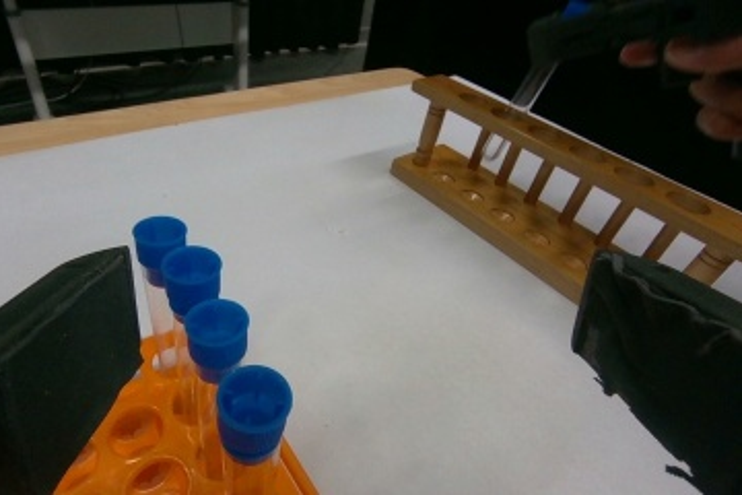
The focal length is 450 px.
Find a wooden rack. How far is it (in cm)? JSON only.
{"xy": [538, 234], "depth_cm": 33.2}
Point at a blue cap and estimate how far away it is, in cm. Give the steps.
Location: (254, 392)
Endpoints: (254, 366), (254, 463)
Span in the image = 463 - 366 = 97 px
Physical span ≈ 2.1 cm
Depth = focal length · physical span / span in the image = 450 · 2.1 / 97 = 9.7 cm
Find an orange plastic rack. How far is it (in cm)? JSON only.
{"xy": [135, 460], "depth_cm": 14.9}
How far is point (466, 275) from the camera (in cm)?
31.1
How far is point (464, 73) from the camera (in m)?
1.243
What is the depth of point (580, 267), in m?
0.308
